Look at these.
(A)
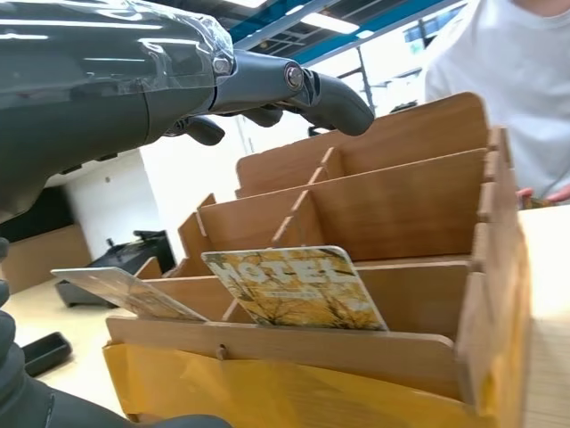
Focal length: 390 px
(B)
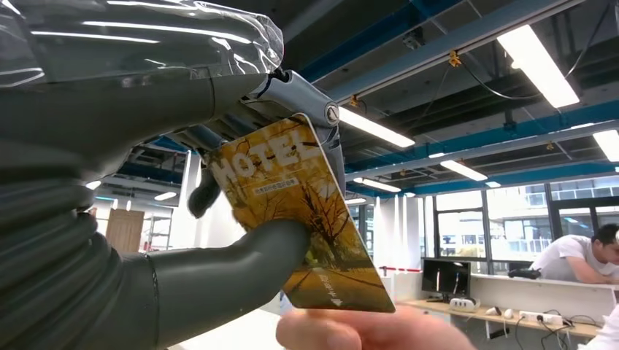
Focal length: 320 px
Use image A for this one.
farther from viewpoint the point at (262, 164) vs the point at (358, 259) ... the point at (262, 164)
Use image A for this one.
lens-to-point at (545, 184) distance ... 68.6 cm
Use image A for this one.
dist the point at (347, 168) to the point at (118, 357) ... 18.4 cm
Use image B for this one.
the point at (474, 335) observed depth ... 222.8 cm
